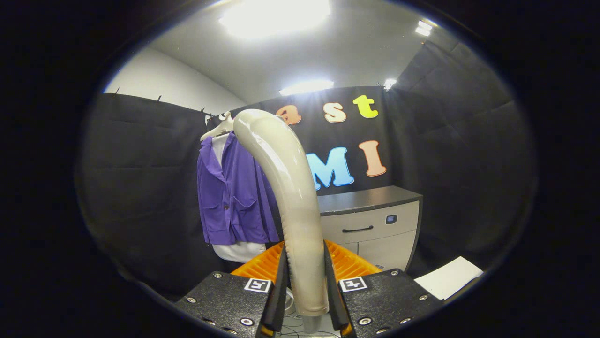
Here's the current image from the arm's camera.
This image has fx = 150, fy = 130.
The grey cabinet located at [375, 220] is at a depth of 0.48 m.
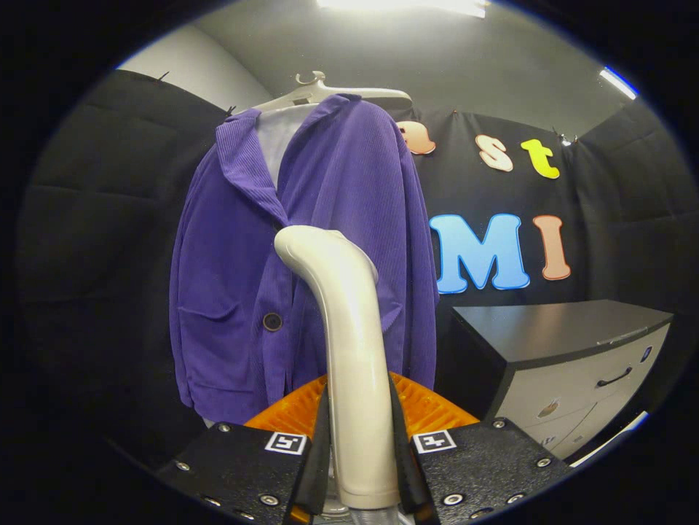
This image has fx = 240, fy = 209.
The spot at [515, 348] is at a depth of 0.21 m.
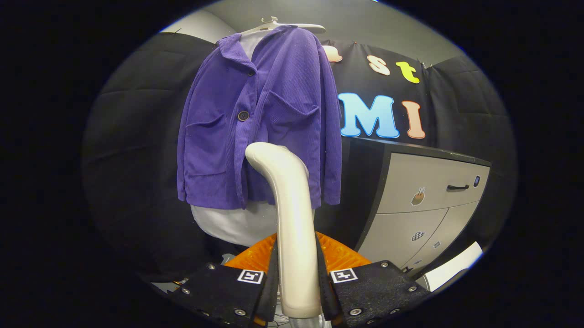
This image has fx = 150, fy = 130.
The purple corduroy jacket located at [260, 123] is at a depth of 0.25 m.
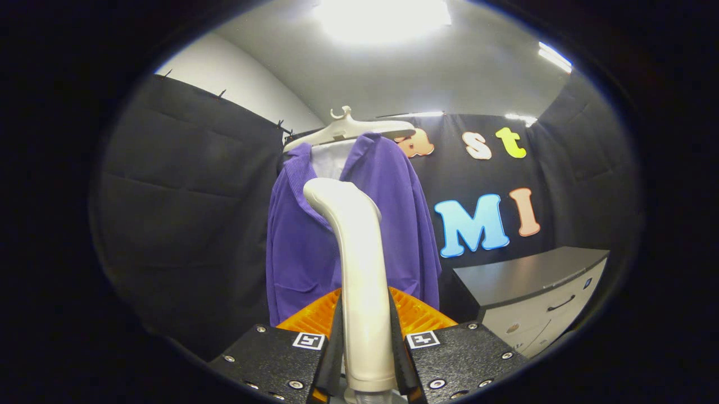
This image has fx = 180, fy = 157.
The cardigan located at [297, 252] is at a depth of 0.37 m.
